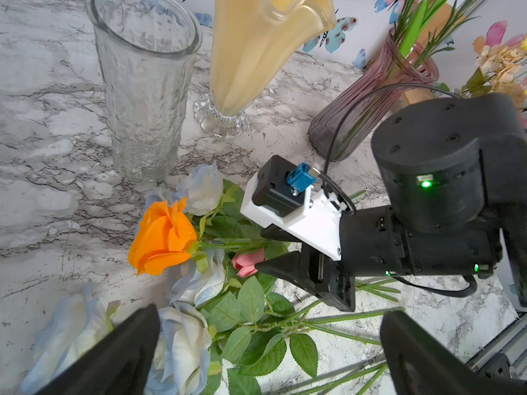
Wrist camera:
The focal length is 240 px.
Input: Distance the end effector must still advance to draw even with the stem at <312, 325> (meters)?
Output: about 0.147 meters
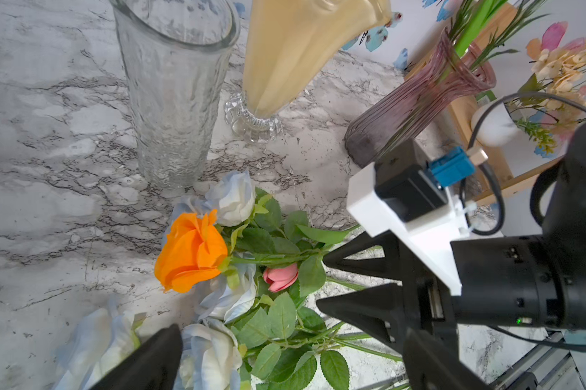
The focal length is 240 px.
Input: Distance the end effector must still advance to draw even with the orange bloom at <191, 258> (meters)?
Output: about 0.074 meters
